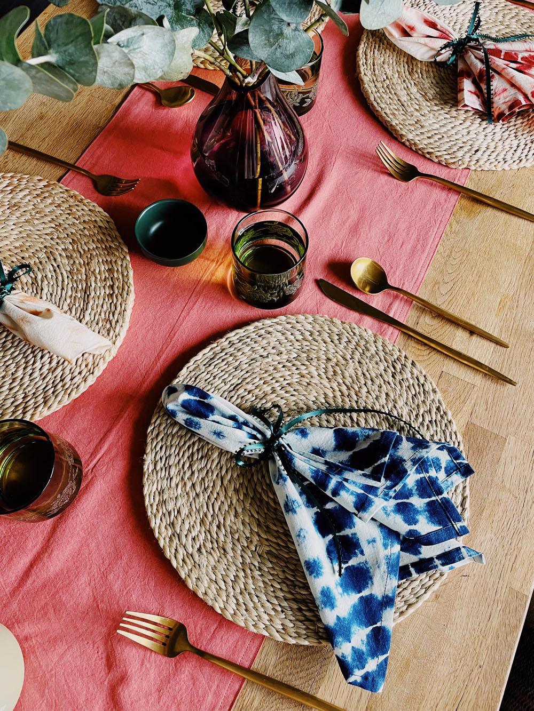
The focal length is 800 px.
Is the blue tie-dye napkin @ (347, 512)'s width under 14 inches?
yes
Is the woven seagrass placemat @ (243, 500)'s width under 19 inches?
yes
Is the purple glass vase's width under 4 inches?
no
